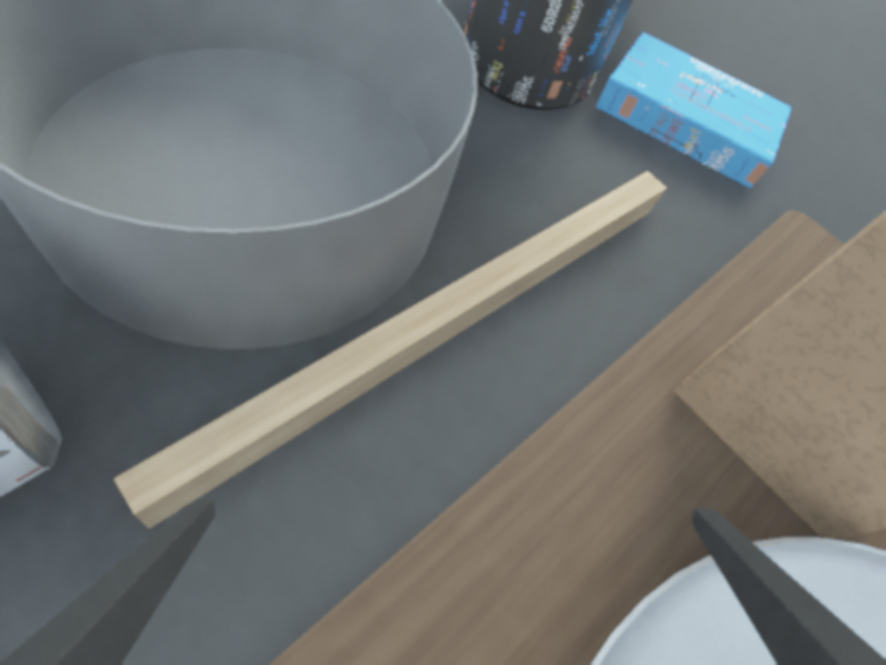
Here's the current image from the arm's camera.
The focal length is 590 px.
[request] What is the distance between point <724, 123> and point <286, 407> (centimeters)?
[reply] 22.9
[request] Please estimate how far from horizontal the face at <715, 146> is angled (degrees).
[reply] 89
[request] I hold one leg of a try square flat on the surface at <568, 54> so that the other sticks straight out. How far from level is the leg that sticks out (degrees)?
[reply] 0
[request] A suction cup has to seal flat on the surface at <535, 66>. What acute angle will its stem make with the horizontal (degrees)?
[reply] 0
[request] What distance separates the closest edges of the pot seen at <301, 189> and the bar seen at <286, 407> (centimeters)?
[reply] 1.1
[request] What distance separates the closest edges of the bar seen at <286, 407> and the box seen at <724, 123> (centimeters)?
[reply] 4.5
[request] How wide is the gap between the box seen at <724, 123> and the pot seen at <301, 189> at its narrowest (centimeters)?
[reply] 9.5
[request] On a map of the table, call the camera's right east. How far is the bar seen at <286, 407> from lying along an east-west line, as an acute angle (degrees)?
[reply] 40
